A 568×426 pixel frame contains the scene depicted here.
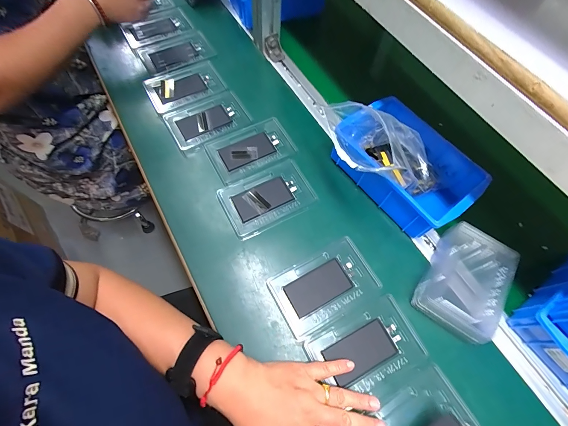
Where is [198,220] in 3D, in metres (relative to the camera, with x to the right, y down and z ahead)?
(-0.122, 0.011, 0.417)

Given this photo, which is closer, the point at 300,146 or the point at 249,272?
the point at 249,272

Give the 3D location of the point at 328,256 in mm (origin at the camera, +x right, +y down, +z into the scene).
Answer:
(61, 60, 396)

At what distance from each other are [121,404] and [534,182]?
576 mm

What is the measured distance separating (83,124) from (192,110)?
0.301 meters

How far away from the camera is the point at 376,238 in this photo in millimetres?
417

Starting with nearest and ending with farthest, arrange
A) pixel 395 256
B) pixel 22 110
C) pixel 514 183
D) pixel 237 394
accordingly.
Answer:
1. pixel 237 394
2. pixel 395 256
3. pixel 514 183
4. pixel 22 110

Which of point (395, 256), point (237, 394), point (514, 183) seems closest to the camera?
point (237, 394)

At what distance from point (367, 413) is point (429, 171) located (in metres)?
0.331

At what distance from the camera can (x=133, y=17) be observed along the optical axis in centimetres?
52.3

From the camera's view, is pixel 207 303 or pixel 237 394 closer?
pixel 237 394

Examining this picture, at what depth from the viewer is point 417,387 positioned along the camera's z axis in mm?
338

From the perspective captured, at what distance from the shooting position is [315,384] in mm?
315

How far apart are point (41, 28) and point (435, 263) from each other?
2.150ft

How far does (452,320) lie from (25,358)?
406mm

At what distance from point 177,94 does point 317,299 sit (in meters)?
0.404

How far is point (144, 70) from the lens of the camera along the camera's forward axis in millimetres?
544

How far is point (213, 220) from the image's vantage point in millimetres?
415

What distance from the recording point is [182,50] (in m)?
0.538

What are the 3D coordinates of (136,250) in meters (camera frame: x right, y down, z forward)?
(-0.567, 0.143, 1.113)

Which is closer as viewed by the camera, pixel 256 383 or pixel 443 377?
pixel 256 383

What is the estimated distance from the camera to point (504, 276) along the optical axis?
0.369 metres

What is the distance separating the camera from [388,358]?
0.348 meters
